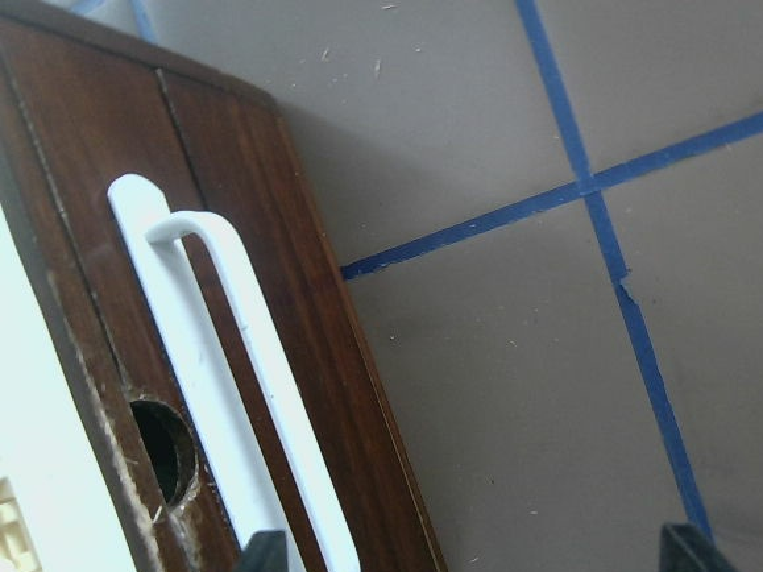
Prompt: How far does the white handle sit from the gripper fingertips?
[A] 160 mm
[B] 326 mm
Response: A

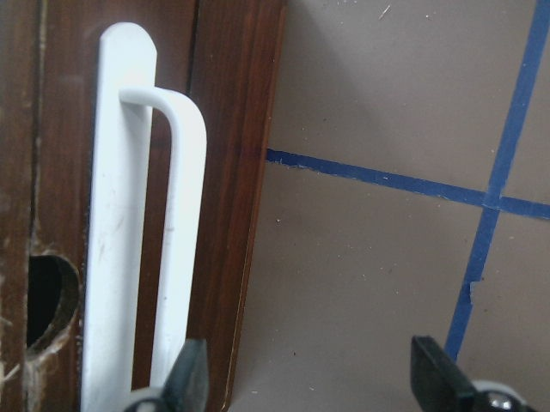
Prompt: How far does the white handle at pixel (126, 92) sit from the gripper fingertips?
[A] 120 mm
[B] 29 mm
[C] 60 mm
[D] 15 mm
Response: A

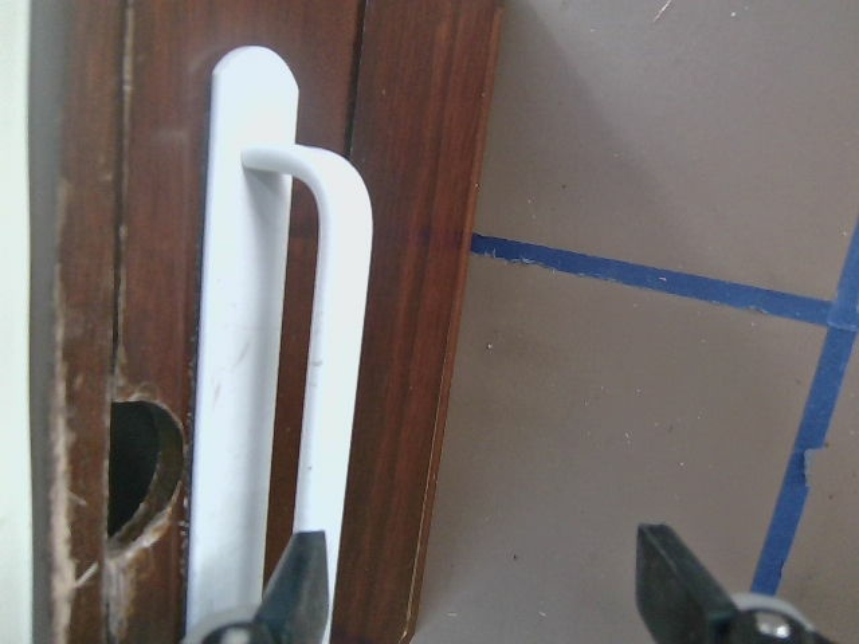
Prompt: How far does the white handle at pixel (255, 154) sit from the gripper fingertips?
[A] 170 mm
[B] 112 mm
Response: B

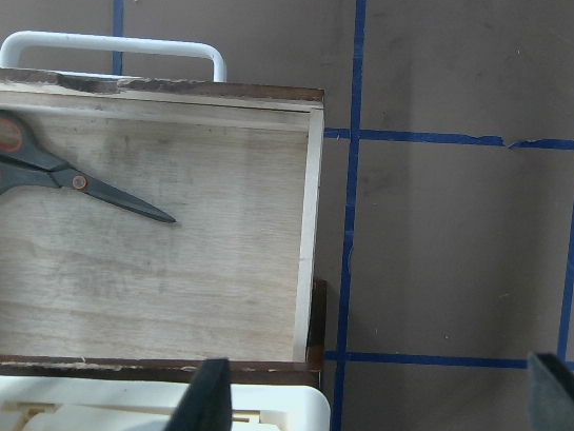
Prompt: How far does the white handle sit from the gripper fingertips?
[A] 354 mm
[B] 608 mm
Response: A

